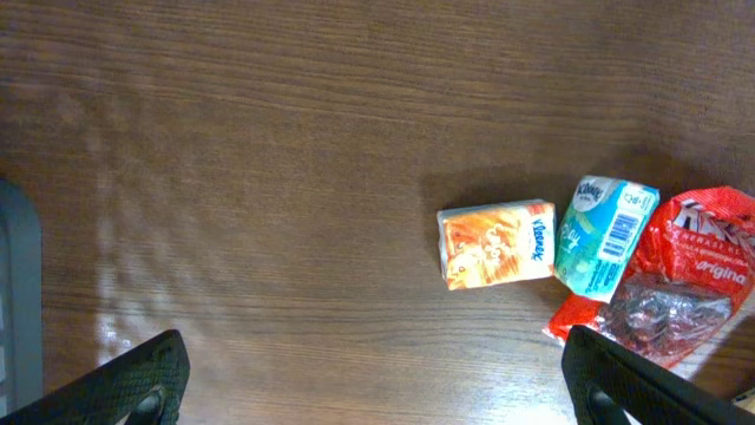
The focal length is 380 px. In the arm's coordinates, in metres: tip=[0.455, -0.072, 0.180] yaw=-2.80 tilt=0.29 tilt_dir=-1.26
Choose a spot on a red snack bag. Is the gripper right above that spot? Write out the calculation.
Red snack bag: pixel (688, 279)
Where the gripper would land: (375, 216)
Gap right in the picture ≈ 0.211 m
Gap up in the picture ≈ -0.034 m
Picture right, in the arm's axes = (cos(yaw), sin(yaw)) = (cos(-2.80), sin(-2.80)) = (-0.942, -0.335)
Picture up, in the arm's axes = (-sin(yaw), cos(yaw)) = (0.335, -0.942)
Move = gap right × picture right + gap up × picture up = 0.211 × (-0.942, -0.335) + (-0.034) × (0.335, -0.942) = (-0.210, -0.039) m
Target = tip + move = (0.455, -0.072) + (-0.210, -0.039) = (0.245, -0.111) m
Distance to move = √((-0.210)² + (-0.039)²) = 0.214 m
Lined up (within 0.02 m)? 0.214 ≥ 0.02, so no
